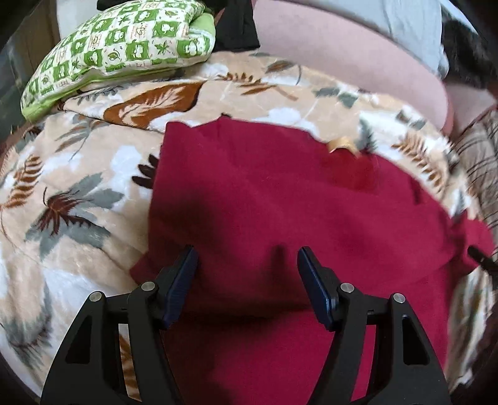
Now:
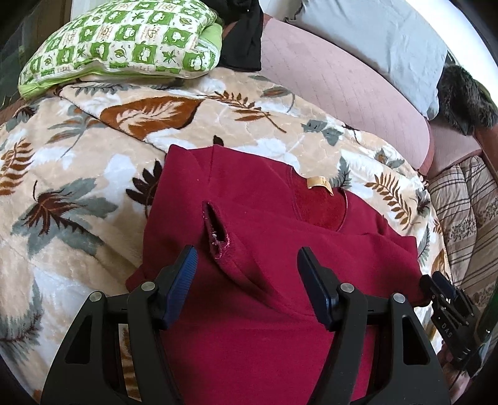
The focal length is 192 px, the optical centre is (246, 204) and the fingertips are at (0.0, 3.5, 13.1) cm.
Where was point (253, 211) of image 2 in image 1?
[271, 178]
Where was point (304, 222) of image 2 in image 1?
[331, 187]
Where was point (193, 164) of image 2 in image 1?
[198, 139]
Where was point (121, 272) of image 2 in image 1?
[127, 260]
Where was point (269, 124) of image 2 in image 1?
[278, 94]
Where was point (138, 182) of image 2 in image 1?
[145, 168]
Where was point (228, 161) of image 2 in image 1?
[238, 133]
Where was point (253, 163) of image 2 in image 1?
[266, 132]
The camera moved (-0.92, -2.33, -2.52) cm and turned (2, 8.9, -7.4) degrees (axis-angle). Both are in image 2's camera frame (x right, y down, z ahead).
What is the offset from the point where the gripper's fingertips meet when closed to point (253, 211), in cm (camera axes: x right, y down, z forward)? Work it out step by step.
Same point in image 1: (271, 178)
Lens distortion: small
Corrected for the turn = (271, 178) rotated by (-2, -8.9, 7.4) degrees = (244, 186)
Shift in y = 186 - 211 = -25 px
Pixels from centre = 186 - 204 = -18 px
Depth = (focal length * move down - pixels from centre * move ahead) / shift = (192 * (-2.33) - (-18) * (-2.52)) / (-25) = (-447.36 - 45.36) / (-25) = -492.72 / (-25) = 19.7 cm
Right of the camera = (x - centre x) * depth / focal length = (253 - 246) * 19.7 / 192 = 0.7 cm
Down from the camera = (y - centre y) * depth / focal length = (211 - 204) * 19.7 / 192 = 0.7 cm
Offset = (right, down, depth) - fingertips = (0.7, 0.7, 19.7) - (0.0, 3.5, 13.1) = (0.7, -2.8, 6.6) cm
Would the fingertips close on that exact spot? no
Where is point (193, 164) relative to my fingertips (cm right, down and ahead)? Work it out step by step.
Same point in image 1: (198, 139)
Lens distortion: too large to triangulate
Depth by eye ≈ 17.0 cm
Right of the camera ≈ -4.9 cm
Down from the camera ≈ -3.7 cm
Offset = (right, down, depth) - fingertips = (-4.9, -3.7, 17.0) - (0.0, 3.5, 13.1) = (-4.9, -7.2, 3.9) cm
Would the fingertips close on that exact spot? no
